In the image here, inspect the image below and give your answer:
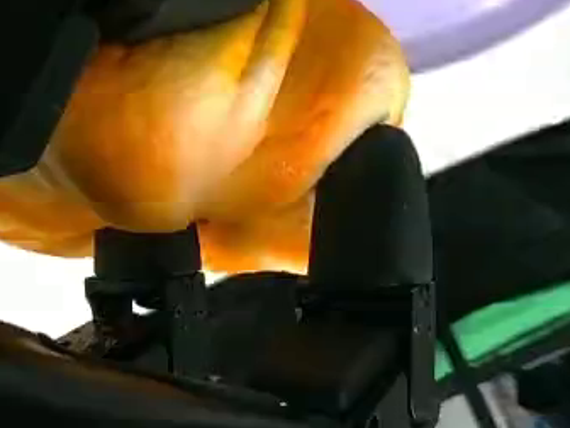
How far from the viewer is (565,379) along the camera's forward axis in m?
3.144

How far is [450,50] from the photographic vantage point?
0.324 m

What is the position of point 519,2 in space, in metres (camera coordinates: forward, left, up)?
(0.317, -0.112, 0.101)

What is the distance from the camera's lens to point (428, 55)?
0.323m

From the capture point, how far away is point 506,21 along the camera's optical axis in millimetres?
321

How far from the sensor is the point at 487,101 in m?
0.467

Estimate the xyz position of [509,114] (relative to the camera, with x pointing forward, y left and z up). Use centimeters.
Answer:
(50.8, -17.4, 7.7)

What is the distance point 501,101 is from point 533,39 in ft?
0.271

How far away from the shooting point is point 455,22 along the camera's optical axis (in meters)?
0.321

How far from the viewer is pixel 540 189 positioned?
88.3 cm

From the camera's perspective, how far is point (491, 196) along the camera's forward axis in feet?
2.854

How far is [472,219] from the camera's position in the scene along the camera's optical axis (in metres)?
0.862

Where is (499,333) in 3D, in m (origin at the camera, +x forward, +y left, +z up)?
(0.949, -0.316, -0.176)
